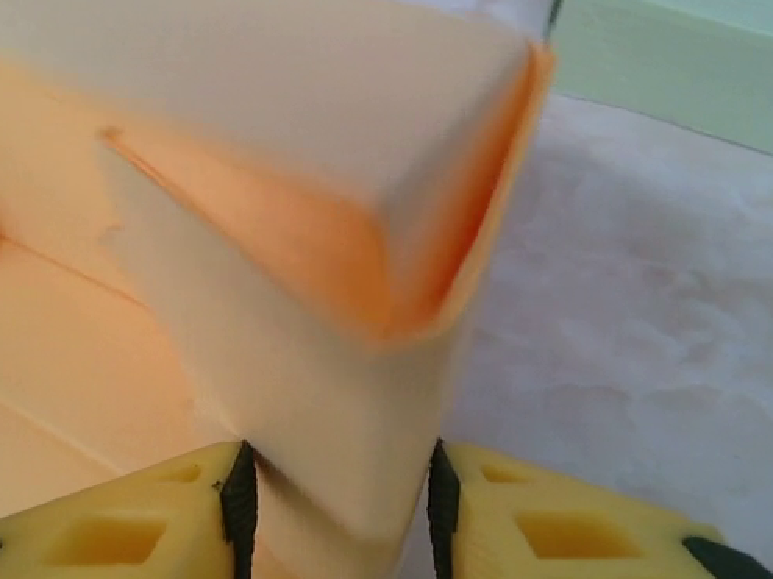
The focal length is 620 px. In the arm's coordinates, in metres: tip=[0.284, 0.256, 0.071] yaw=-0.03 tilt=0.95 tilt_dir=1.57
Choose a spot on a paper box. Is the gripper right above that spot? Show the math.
Paper box: pixel (289, 150)
Going straight down, the gripper lands at: (344, 474)
Offset right in the image ≈ -0.004 m
Offset up in the image ≈ 0.024 m
Image right, in the arm's axes = (cos(yaw), sin(yaw)) = (cos(-0.03), sin(-0.03)) = (1.000, -0.030)
Image up, in the arm's axes = (-sin(yaw), cos(yaw)) = (0.030, 1.000)
Move = offset right · image right + offset up · image up = -0.004 · (1.000, -0.030) + 0.024 · (0.030, 1.000) = (-0.003, 0.024) m
New position = tip + move = (0.284, 0.256) + (-0.003, 0.024) = (0.281, 0.280) m
Length of the move = √((-0.003)² + 0.024²) = 0.024 m
Lined up (within 0.02 m)? 0.024 ≥ 0.02, so no
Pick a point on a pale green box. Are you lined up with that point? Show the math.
Pale green box: pixel (695, 16)
Going straight down, the gripper lands at: (344, 474)
Offset right in the image ≈ 0.095 m
Offset up in the image ≈ 0.120 m
Image right, in the arm's axes = (cos(yaw), sin(yaw)) = (cos(-0.03), sin(-0.03)) = (1.000, -0.030)
Image up, in the arm's axes = (-sin(yaw), cos(yaw)) = (0.030, 1.000)
Move = offset right · image right + offset up · image up = 0.095 · (1.000, -0.030) + 0.120 · (0.030, 1.000) = (0.099, 0.117) m
New position = tip + move = (0.284, 0.256) + (0.099, 0.117) = (0.383, 0.373) m
Length of the move = √(0.099² + 0.117²) = 0.153 m
Lined up (within 0.02 m)? 0.153 ≥ 0.02, so no
